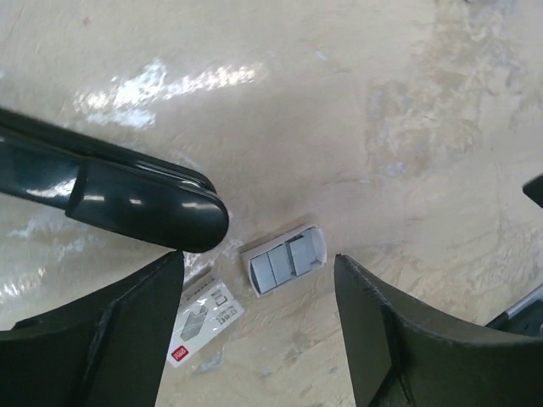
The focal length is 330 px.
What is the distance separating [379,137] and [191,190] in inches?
6.89

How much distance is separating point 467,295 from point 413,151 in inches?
7.44

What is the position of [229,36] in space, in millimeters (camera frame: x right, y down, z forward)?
(-28, -101, 196)

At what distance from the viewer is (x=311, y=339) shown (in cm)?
26.9

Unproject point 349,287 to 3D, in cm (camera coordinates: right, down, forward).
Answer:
(2.6, 2.9, 12.0)

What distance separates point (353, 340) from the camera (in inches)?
4.51

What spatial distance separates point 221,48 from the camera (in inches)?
7.66

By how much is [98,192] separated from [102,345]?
72mm

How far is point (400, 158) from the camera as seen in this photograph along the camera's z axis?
0.903 ft

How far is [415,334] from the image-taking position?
66 millimetres

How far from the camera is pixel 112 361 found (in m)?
0.082

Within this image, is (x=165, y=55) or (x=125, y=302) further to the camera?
(x=165, y=55)

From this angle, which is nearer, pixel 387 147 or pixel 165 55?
pixel 165 55

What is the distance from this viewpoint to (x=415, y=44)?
260mm

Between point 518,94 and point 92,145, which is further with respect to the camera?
point 518,94

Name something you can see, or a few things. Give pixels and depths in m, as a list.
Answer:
- staples (288, 259): 0.229 m
- black stapler (111, 191): 0.131 m
- white printed staple-box sleeve (204, 318): 0.204 m

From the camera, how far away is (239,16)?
0.196 metres

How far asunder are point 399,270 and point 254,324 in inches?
5.65
